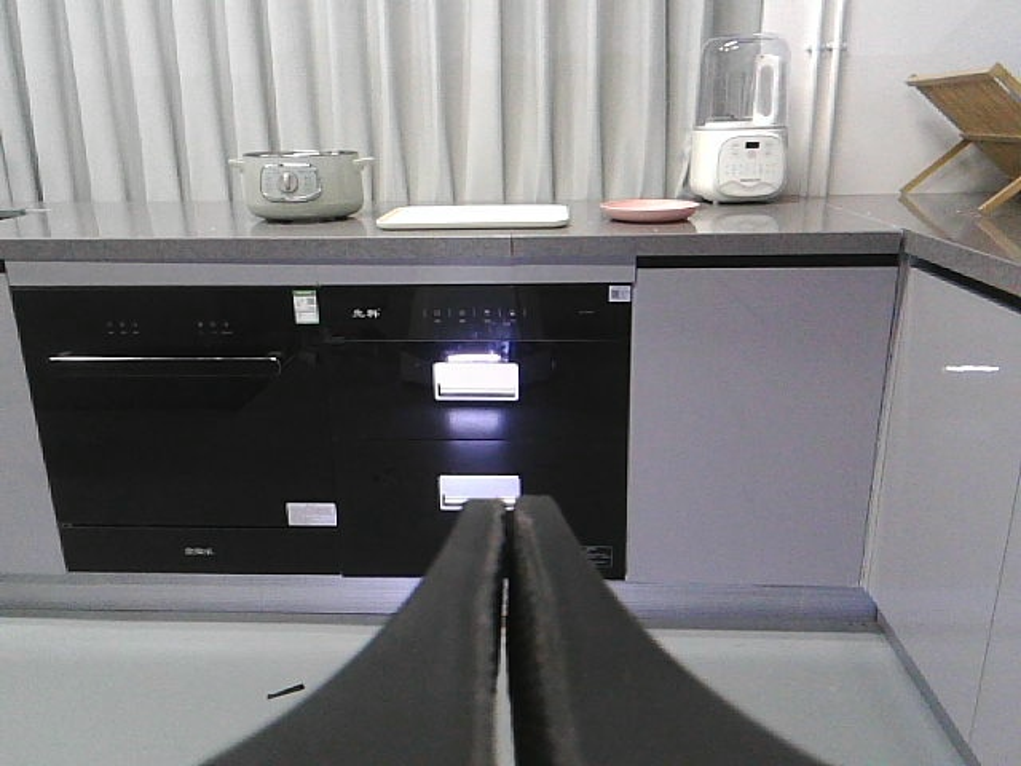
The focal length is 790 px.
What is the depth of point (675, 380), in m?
1.48
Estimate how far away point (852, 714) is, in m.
1.39
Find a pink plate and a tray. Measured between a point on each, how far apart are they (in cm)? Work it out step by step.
Pink plate: pixel (650, 208), depth ≈ 162.9 cm
Tray: pixel (473, 216), depth ≈ 163.5 cm
Gap across the image ≈ 36.6 cm
Depth gap = 163.5 − 162.9 = 0.6 cm
Straight-line distance = √(gap across the image² + depth gap²) = √(36.6² + 0.6²) = 36.6 cm
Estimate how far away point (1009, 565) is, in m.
1.06
